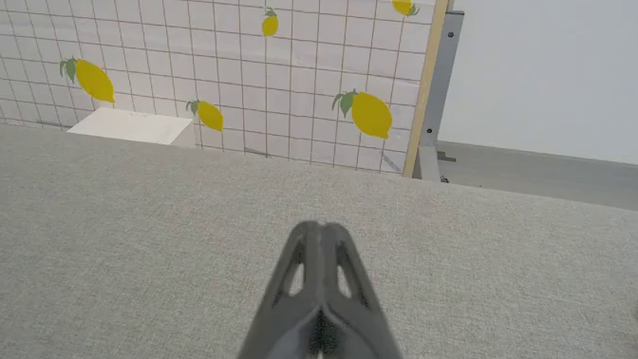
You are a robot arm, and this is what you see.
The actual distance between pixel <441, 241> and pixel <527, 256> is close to 6.1 centimetres.
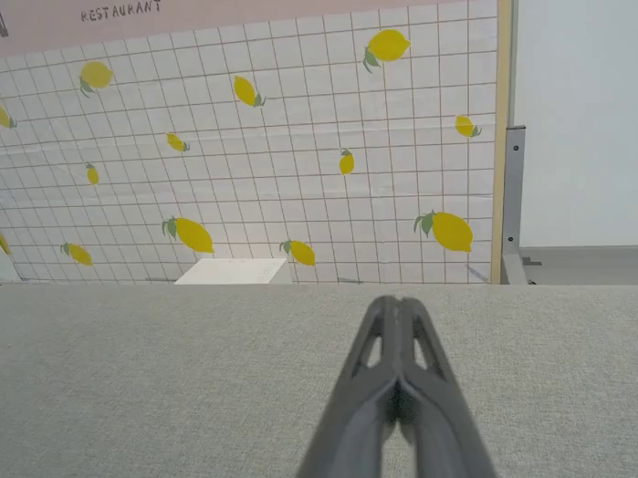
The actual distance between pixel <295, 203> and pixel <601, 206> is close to 68.4 centimetres.
